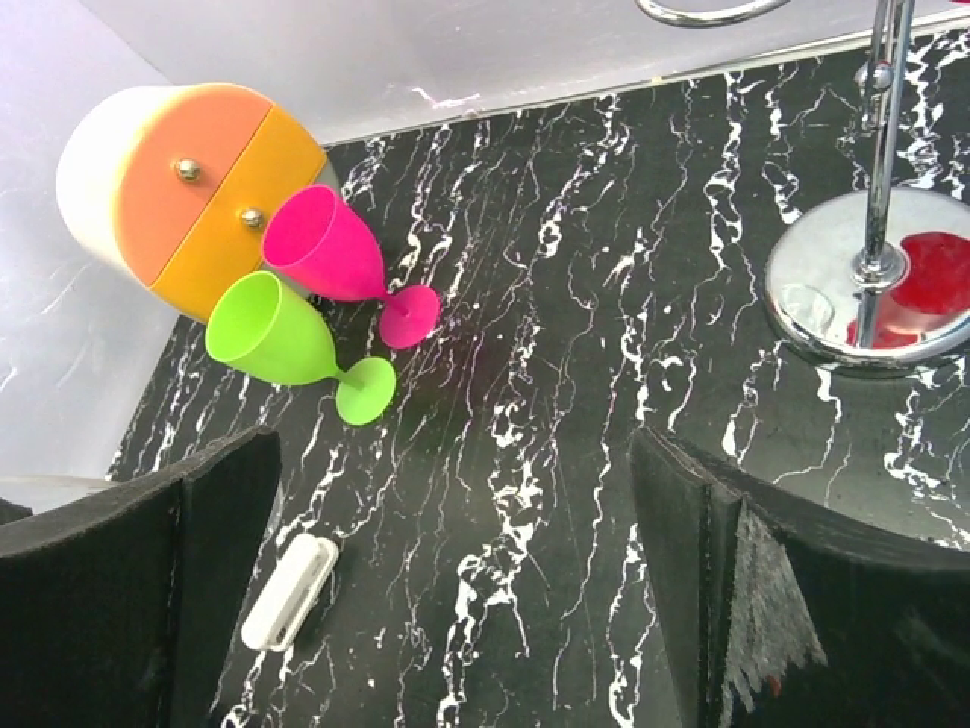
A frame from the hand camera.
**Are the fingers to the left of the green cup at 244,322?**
no

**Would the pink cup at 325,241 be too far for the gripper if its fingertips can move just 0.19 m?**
yes

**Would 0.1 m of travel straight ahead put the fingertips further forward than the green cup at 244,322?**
no

